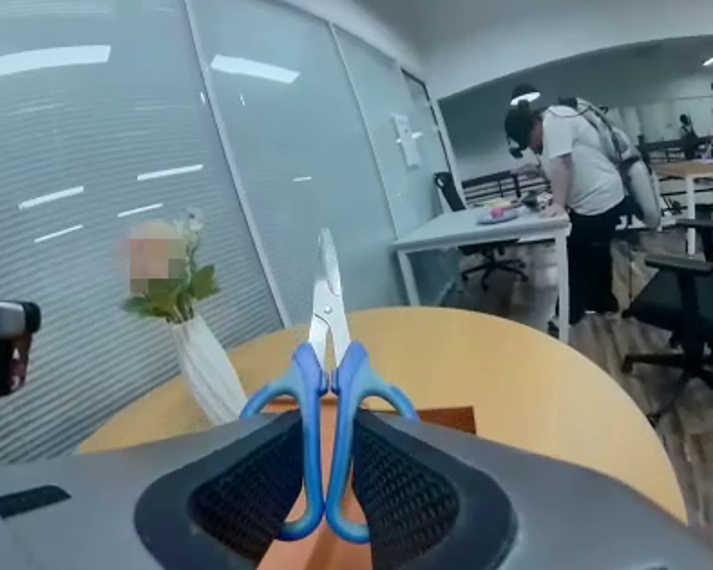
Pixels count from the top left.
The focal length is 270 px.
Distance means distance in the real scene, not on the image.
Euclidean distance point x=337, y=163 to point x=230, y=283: 89 centimeters
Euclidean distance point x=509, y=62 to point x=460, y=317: 372 centimeters
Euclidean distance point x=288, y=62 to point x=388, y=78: 132 centimeters
